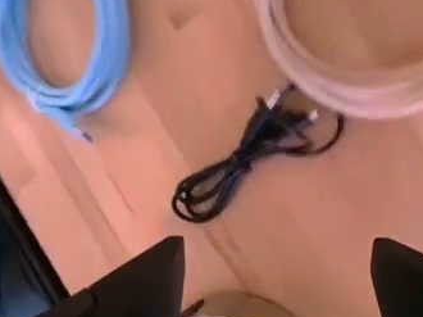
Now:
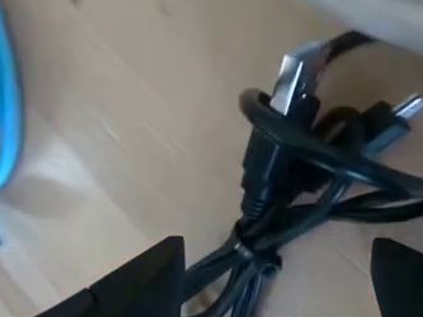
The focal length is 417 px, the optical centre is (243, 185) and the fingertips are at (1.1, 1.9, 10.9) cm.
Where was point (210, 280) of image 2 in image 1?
[213, 175]
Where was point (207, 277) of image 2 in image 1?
[216, 172]
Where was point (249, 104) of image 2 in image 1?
[259, 101]
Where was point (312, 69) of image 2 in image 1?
[279, 93]
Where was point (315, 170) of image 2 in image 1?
[274, 130]
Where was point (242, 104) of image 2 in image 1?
[256, 100]
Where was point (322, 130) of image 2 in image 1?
[282, 117]
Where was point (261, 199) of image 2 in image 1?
[251, 139]
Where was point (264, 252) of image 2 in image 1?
[245, 163]
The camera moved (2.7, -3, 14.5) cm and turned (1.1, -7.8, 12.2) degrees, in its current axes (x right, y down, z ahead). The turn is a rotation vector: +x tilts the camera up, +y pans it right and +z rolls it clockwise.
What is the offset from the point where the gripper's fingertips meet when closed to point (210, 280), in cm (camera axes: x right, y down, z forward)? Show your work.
In image 1: (213, 175)
Lens distortion: small
Without the rotation = (213, 175) rotated by (-1.1, 7.8, -12.2) degrees = (269, 183)
Shift in y = 183 − 280 = -97 px
Pixels from centre = 183 − 185 = -2 px
Depth = (focal length × move down − pixels from centre × move ahead) / shift = (417 × (-3) − (-2) × 14.5) / (-97) = (-1251 − (-29)) / (-97) = -1222 / (-97) = 12.6 cm
Right of the camera = (x − centre x) × depth / focal length = (210 − 243) × 12.6 / 417 = -1.0 cm
Down from the camera = (y − centre y) × depth / focal length = (280 − 185) × 12.6 / 417 = 2.9 cm
Offset = (right, down, depth) − fingertips = (-1.0, 2.9, 12.6) − (1.1, 1.9, 10.9) = (-2.1, 1.0, 1.7) cm
Would closing now pinch that exact spot? maybe
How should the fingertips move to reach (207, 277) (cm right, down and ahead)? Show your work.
In image 1: (216, 172)
Lens distortion: small
Without the rotation = (216, 172) rotated by (-1.1, 7.8, -12.2) degrees = (271, 180)
Shift in y = 180 − 277 = -97 px
Pixels from centre = 180 − 185 = -5 px
Depth = (focal length × move down − pixels from centre × move ahead) / shift = (417 × (-3) − (-5) × 14.5) / (-97) = (-1251 − (-72.5)) / (-97) = -1178.5 / (-97) = 12.1 cm
Right of the camera = (x − centre x) × depth / focal length = (207 − 243) × 12.1 / 417 = -1.0 cm
Down from the camera = (y − centre y) × depth / focal length = (277 − 185) × 12.1 / 417 = 2.7 cm
Offset = (right, down, depth) − fingertips = (-1.0, 2.7, 12.1) − (1.1, 1.9, 10.9) = (-2.1, 0.8, 1.2) cm
Would closing now pinch that exact spot? maybe
